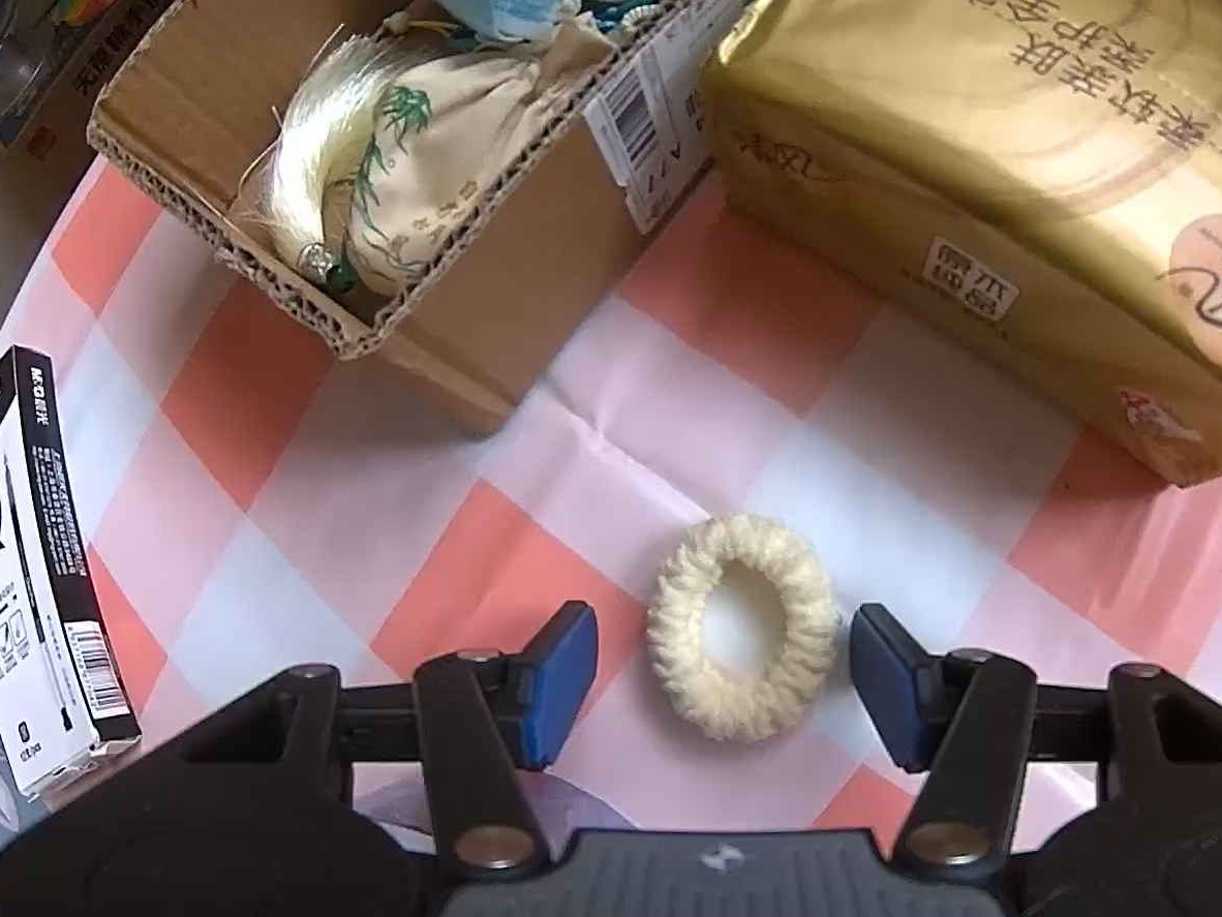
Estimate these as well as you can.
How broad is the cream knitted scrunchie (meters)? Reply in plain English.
Maybe 0.04 m.
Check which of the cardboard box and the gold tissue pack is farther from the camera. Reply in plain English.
the cardboard box
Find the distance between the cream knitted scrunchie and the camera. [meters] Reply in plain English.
The depth is 0.15 m.
